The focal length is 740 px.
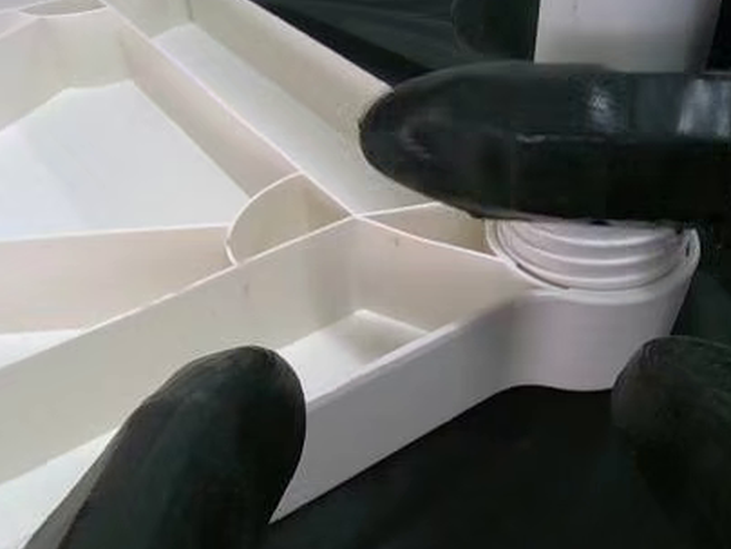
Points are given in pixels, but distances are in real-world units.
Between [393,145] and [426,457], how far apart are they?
77 mm

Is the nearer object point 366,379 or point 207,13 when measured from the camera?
point 366,379

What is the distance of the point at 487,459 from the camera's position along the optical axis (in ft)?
0.580

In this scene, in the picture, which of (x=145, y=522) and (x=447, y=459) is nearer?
(x=145, y=522)

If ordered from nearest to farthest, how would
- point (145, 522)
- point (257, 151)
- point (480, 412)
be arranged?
1. point (145, 522)
2. point (480, 412)
3. point (257, 151)

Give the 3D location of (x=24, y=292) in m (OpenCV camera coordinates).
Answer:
(-0.094, 0.005, 0.207)

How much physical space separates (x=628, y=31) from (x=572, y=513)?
10.1 cm

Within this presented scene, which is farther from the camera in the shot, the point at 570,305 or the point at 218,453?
the point at 570,305

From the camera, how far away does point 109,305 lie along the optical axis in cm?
21.0

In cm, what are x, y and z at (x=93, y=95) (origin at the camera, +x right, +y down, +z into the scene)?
(-12.1, -7.9, 33.9)

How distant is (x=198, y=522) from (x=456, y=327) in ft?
0.340

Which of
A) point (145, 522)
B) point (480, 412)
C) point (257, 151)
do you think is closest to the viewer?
point (145, 522)

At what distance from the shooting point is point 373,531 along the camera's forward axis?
0.164 metres

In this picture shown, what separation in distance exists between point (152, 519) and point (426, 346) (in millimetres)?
102

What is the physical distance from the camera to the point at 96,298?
20.9cm

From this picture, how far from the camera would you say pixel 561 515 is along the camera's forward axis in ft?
0.530

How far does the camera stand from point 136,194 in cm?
26.8

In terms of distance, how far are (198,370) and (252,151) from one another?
169 millimetres

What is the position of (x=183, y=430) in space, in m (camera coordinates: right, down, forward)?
(-0.018, 0.015, 0.073)

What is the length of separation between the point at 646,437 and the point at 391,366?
71 mm

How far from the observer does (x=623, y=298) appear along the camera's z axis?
0.165 meters

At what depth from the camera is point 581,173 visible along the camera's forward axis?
0.404ft

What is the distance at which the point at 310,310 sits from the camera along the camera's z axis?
0.202 metres
